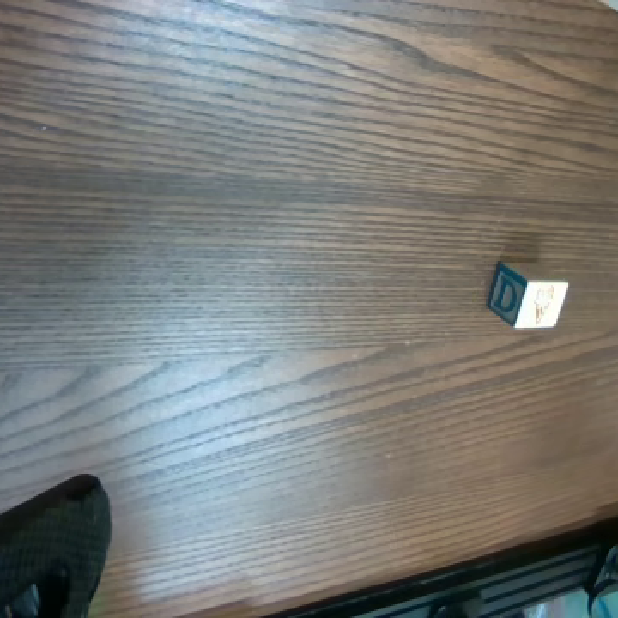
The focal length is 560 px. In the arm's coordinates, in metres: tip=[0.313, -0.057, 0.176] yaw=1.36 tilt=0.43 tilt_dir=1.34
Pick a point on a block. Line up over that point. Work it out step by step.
Block: pixel (524, 294)
Spot straight below the gripper: (214, 212)
Gap right in the image ≈ 0.153 m
Gap up in the image ≈ -0.055 m
Image right, in the arm's axes = (cos(yaw), sin(yaw)) = (cos(1.36), sin(1.36)) = (0.209, 0.978)
Image up, in the arm's axes = (-sin(yaw), cos(yaw)) = (-0.978, 0.209)
Move = gap right × image right + gap up × image up = 0.153 × (0.209, 0.978) + (-0.055) × (-0.978, 0.209) = (0.086, 0.138) m
Goal = tip + move = (0.313, -0.057) + (0.086, 0.138) = (0.399, 0.081) m
Distance to move = √(0.086² + 0.138²) = 0.163 m
Lined up before the move (within 0.02 m)? 0.163 ≥ 0.02, so no
